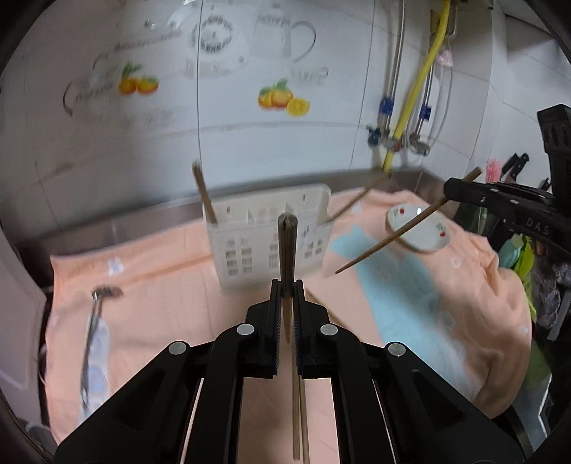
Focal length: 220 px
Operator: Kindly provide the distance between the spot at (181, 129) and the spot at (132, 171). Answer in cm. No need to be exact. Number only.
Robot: 11
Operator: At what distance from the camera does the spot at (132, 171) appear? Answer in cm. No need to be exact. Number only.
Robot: 29
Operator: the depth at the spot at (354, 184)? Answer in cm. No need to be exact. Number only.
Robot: 50
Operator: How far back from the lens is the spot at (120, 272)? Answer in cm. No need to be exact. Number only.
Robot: 32
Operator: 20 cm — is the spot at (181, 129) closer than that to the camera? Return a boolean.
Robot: False
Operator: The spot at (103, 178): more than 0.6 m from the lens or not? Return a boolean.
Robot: False
